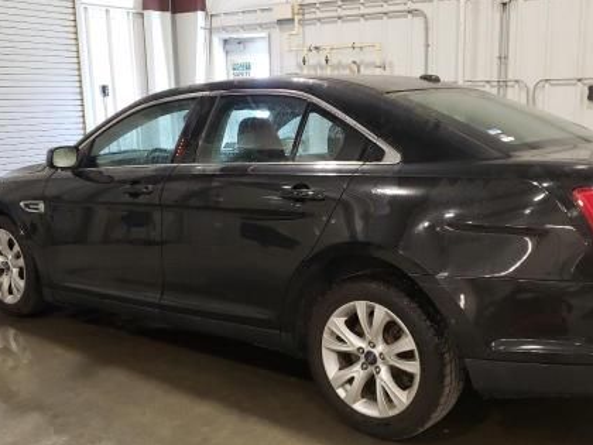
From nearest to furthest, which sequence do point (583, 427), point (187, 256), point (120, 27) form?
point (583, 427), point (187, 256), point (120, 27)

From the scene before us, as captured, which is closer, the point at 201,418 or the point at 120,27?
the point at 201,418

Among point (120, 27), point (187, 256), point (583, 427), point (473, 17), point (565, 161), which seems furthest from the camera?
point (120, 27)

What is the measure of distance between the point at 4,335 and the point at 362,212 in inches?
106

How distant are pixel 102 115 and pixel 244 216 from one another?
23.0 ft

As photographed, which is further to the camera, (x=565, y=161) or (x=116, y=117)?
(x=116, y=117)

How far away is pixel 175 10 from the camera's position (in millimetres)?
9960

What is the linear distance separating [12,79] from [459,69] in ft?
16.9

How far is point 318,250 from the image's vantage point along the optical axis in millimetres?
2837

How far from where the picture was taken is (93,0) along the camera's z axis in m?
9.28

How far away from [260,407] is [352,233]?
3.30 ft

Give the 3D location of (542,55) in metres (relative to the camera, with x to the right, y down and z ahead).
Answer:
(2.36, -1.60, 6.75)

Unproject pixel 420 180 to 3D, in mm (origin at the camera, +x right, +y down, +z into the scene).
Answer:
(448, -153, 2567)

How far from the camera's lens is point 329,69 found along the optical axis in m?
8.39

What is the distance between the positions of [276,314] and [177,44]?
768cm

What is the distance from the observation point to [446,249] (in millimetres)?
2457

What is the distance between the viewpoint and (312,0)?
843cm

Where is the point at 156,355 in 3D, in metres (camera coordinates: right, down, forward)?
(-0.76, 0.72, 3.92)

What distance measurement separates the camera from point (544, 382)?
2.33m

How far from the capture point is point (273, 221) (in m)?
3.00

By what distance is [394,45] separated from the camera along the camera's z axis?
7.77 meters

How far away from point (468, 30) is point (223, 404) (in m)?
5.22

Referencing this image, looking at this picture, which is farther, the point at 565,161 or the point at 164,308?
the point at 164,308
